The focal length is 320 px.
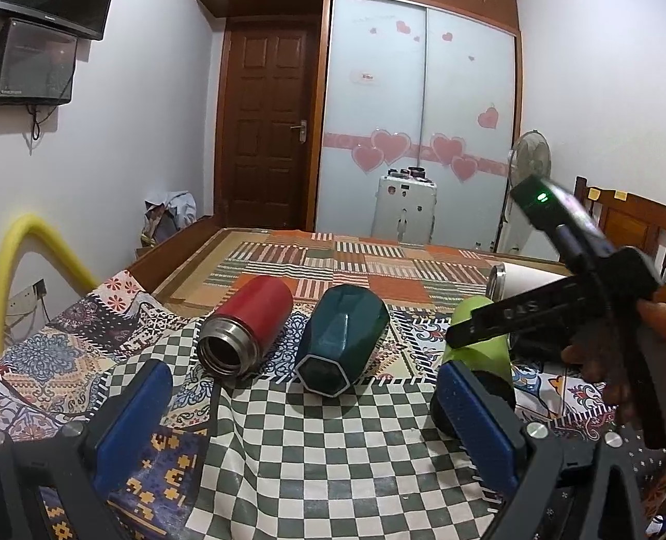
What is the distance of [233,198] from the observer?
274.3 centimetres

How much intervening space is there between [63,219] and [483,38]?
282.5 centimetres

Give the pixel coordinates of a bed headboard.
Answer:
(656, 243)

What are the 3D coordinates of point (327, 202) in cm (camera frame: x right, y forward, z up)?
(-3.6, 219.2, 47.3)

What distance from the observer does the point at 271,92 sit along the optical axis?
2403mm

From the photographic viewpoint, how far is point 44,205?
2.623ft

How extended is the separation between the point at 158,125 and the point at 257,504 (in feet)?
6.96

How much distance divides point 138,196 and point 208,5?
5.894ft

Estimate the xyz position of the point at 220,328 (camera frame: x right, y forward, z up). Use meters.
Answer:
(-0.088, 0.235, -0.046)

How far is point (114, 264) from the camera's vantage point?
54.04 inches

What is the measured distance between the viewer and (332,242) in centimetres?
132.3

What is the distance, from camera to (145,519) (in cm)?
10.9

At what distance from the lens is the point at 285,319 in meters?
0.31

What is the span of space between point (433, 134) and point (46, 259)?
7.653ft

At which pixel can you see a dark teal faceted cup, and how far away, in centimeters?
(341, 341), 23.3 centimeters

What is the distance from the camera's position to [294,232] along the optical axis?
1.40m

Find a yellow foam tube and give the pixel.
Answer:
[1, 274]

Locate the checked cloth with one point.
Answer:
[330,481]

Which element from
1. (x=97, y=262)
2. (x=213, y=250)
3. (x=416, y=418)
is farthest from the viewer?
(x=97, y=262)

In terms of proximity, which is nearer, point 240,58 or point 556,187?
point 556,187

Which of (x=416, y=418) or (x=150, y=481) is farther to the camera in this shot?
(x=416, y=418)

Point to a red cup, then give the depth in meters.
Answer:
(248, 331), 0.244 meters
